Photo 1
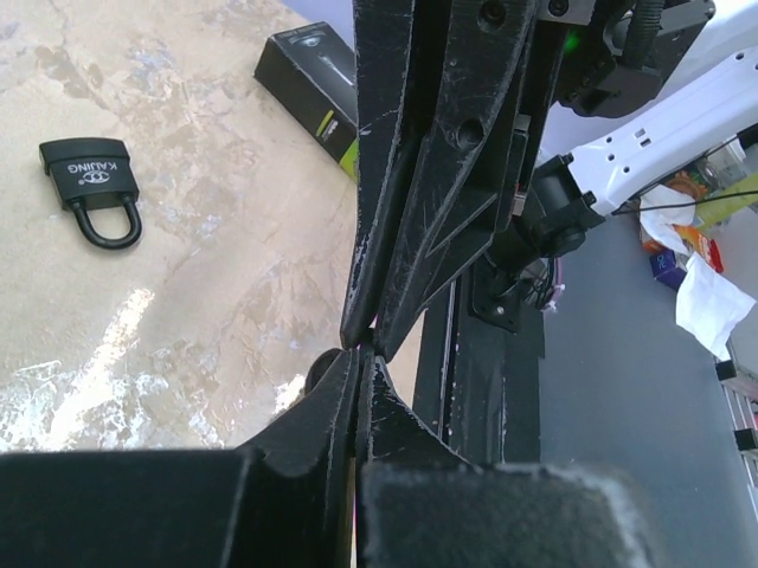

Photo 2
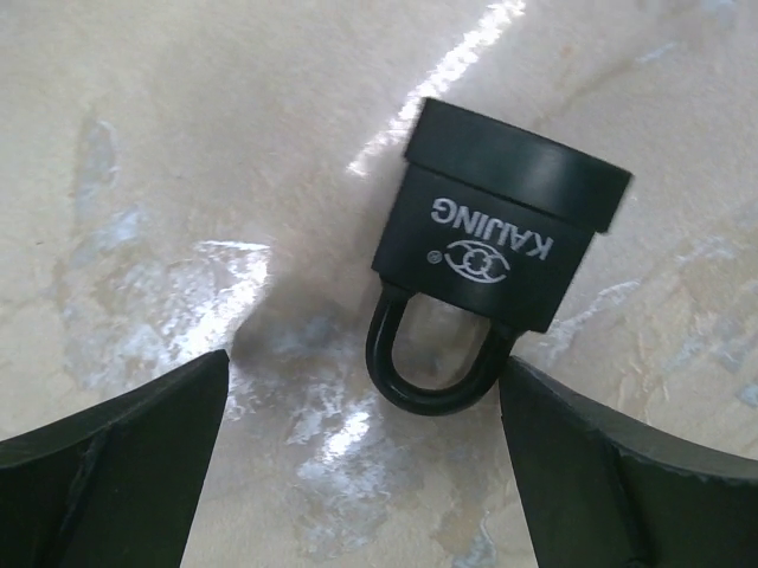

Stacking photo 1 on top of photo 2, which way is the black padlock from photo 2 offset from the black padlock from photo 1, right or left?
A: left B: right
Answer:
B
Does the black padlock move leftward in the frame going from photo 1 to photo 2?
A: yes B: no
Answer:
B
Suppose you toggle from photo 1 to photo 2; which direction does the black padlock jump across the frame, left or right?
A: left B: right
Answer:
B
